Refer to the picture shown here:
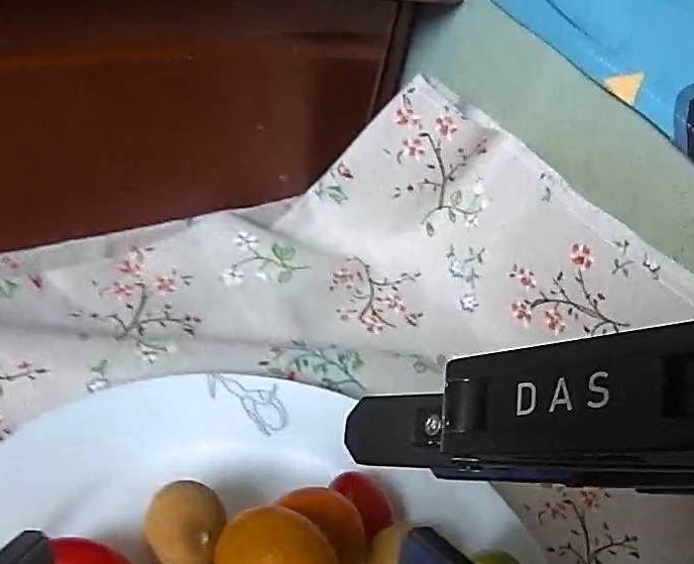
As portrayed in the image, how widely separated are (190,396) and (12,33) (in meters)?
0.15

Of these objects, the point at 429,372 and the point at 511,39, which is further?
the point at 511,39

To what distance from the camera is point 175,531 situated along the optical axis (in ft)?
0.68

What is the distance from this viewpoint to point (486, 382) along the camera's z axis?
13.9cm

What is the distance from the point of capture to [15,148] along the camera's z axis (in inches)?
11.32

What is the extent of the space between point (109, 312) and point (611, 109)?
24.1 centimetres

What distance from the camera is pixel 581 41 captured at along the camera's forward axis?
32.4cm

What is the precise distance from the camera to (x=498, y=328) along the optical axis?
365mm

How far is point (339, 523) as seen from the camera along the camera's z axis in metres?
0.22

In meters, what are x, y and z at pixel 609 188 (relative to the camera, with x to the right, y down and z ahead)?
(0.120, -0.044, 0.328)

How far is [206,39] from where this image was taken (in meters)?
0.32

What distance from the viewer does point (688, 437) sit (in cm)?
10.3

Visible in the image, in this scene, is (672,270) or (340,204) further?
(340,204)

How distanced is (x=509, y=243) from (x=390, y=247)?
0.07 m

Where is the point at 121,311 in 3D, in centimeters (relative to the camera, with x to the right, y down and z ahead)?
(-9.8, 1.2, 31.9)

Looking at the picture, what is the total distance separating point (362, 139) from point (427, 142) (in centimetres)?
3.4

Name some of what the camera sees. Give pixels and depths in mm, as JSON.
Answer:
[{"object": "white plate", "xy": [129, 443], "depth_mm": 248}]

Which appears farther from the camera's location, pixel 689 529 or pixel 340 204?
pixel 340 204
